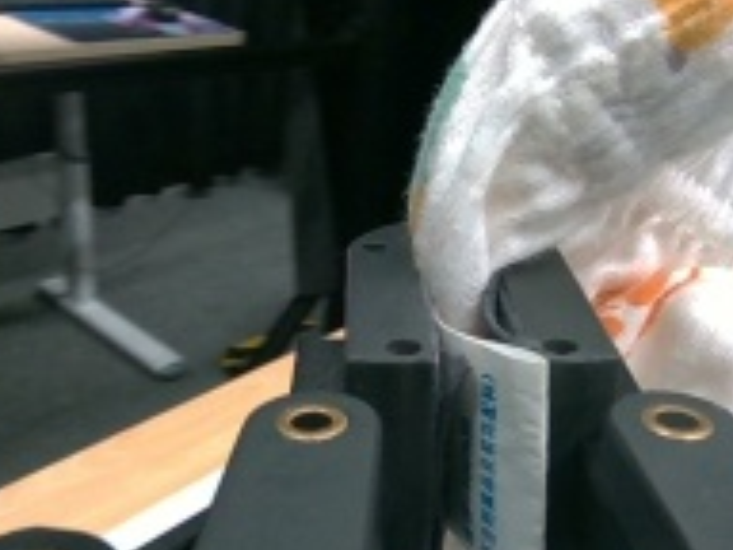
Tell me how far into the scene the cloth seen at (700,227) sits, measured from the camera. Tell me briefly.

It's 11.5 cm away.

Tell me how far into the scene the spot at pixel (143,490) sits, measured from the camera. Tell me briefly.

It's 55.9 cm away.

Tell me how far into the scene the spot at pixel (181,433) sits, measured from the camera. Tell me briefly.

It's 62.0 cm away.

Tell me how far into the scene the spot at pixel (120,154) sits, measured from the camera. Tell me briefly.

It's 256.8 cm away.

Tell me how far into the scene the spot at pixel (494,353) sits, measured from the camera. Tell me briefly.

It's 8.6 cm away.

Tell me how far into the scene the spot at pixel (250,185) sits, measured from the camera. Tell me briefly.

It's 303.7 cm away.

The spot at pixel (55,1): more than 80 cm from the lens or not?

Yes.

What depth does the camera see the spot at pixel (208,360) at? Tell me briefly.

191.0 cm or so.

